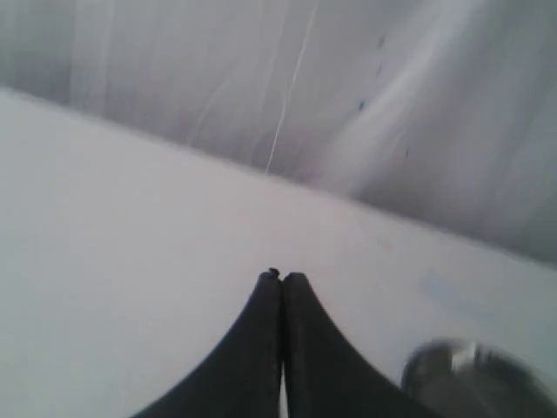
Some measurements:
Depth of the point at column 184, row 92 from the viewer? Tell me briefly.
Depth: 0.787 m.
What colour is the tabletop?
The tabletop is white or very pale grey.
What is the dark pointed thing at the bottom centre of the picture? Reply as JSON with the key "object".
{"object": "gripper fingers"}
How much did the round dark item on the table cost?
The photo doesn't show what it cost, so I can't tell.
